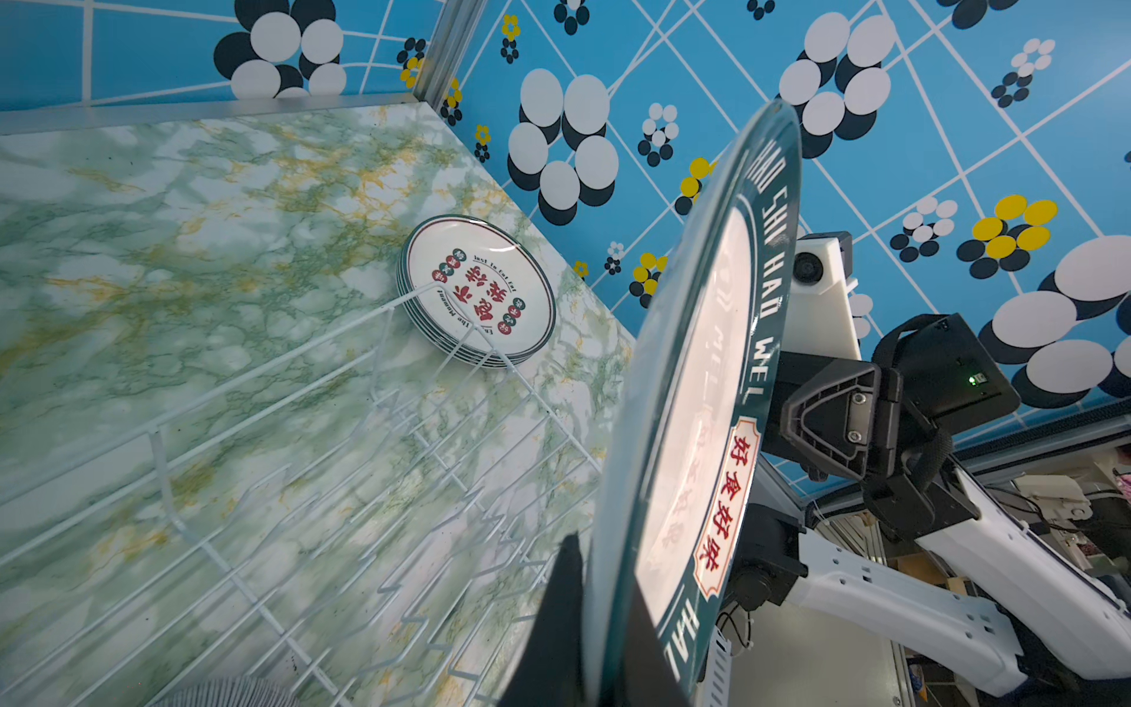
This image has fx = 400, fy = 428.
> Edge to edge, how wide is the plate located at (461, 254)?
~198 millimeters
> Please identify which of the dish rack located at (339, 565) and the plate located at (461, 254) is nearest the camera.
the dish rack
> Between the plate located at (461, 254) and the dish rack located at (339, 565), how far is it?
~335 millimeters
